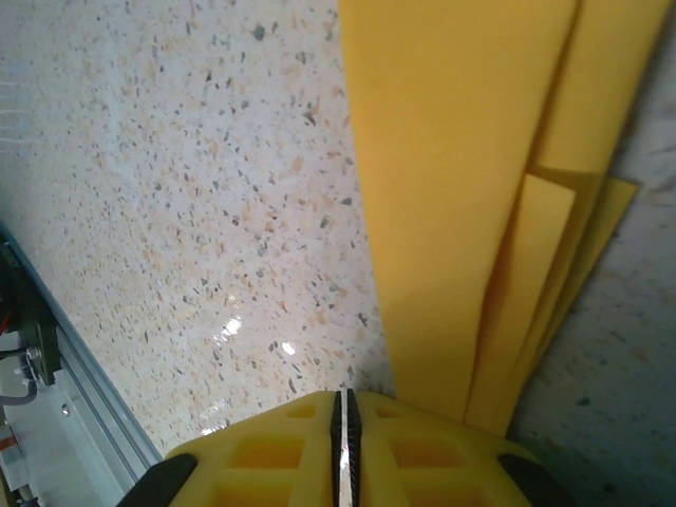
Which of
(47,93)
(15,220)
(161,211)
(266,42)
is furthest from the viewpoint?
(15,220)

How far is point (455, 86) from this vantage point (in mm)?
61

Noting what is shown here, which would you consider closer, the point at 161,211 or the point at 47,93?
the point at 161,211

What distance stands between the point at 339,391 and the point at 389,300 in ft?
0.084

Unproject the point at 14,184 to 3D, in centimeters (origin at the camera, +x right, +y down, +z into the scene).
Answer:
(-23.7, -5.4, 29.8)

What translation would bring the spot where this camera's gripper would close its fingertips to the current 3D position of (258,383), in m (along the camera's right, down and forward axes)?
(-0.026, 0.003, 0.030)

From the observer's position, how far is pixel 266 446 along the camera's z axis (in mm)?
70

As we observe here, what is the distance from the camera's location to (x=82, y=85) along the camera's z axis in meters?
0.168

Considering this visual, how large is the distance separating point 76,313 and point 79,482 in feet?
0.684

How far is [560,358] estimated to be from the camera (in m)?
0.062

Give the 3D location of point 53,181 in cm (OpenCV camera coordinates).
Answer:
(-15.9, -4.3, 22.8)

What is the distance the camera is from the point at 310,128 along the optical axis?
8.7cm

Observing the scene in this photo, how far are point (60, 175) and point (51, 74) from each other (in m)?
0.051

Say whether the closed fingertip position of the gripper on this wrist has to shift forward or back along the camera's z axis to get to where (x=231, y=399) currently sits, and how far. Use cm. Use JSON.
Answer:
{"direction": "forward", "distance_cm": 4.4}

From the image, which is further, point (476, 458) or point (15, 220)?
point (15, 220)

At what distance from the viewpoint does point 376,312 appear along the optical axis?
85 millimetres

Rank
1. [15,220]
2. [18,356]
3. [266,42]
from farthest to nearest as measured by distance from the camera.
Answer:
1. [18,356]
2. [15,220]
3. [266,42]

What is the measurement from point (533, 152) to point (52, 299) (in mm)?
340

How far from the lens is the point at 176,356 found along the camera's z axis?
16.1 centimetres

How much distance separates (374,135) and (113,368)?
215 mm

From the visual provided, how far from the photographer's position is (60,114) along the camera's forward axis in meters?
0.196

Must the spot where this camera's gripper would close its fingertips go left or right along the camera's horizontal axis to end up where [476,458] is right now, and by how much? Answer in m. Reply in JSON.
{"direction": "right", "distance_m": 0.019}

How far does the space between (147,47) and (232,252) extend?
0.071m

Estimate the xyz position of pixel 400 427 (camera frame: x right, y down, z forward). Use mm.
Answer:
(11, 29, 71)

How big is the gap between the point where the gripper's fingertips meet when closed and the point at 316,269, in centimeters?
3.3

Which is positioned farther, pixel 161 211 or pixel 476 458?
pixel 161 211

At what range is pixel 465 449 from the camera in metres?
0.064
